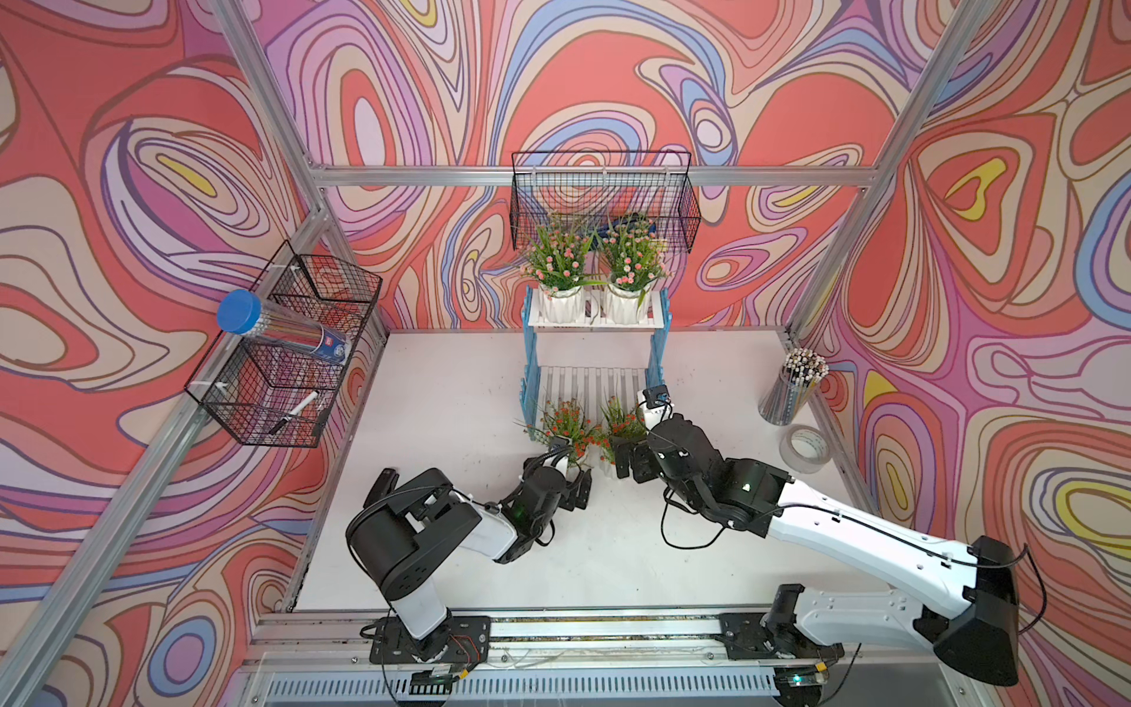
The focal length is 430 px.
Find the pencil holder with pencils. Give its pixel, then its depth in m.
(802, 371), 0.902 m
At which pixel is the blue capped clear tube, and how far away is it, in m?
(286, 328), 0.690 m
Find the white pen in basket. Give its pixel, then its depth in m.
(284, 421), 0.723 m
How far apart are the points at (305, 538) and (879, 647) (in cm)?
101.4
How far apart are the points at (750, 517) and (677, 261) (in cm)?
75.6
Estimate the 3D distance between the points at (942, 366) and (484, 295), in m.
1.000
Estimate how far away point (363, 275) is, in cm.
86.5
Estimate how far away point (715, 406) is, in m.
1.057
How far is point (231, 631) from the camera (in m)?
0.708
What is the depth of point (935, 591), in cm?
41.2
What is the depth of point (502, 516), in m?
0.662
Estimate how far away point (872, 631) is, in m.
0.532
